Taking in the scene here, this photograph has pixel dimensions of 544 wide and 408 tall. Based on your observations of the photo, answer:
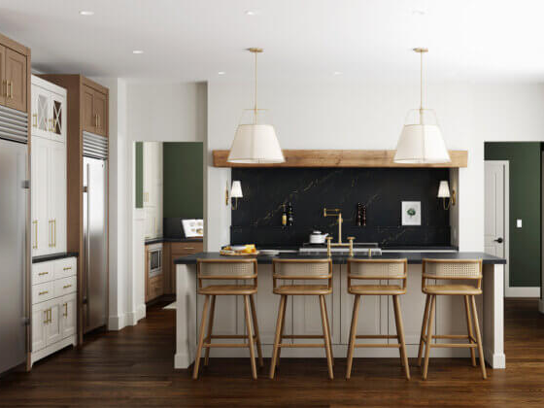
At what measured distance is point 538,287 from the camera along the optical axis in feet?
26.2

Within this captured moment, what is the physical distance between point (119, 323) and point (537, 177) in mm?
6013

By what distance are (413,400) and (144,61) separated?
159 inches

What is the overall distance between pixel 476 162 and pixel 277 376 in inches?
141

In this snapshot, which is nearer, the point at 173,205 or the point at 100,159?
the point at 100,159

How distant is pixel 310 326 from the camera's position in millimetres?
4866

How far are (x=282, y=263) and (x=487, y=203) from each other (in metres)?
4.62

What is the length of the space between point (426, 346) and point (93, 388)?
8.42 ft

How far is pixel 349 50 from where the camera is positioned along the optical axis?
17.0 feet

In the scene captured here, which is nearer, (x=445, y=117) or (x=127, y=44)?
(x=127, y=44)

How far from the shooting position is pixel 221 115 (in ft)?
21.3

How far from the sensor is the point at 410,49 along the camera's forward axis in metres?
5.11

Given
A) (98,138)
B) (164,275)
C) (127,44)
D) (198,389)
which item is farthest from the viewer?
(164,275)

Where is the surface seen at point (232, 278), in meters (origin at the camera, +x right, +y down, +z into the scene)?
(-0.31, 0.58, 4.39)

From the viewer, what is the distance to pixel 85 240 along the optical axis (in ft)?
19.0

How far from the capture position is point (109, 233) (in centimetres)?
634

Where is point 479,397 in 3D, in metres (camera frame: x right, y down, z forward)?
(1.47, 1.37, 3.92)

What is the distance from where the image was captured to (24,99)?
462 cm

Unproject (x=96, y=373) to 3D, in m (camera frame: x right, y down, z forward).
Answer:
(-1.44, 1.39, 4.60)

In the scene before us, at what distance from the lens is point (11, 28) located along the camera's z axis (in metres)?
4.59

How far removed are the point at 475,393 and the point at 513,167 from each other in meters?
4.81

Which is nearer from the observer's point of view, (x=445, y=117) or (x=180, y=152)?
(x=445, y=117)

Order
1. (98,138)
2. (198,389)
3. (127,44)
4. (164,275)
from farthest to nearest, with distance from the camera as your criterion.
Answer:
(164,275)
(98,138)
(127,44)
(198,389)
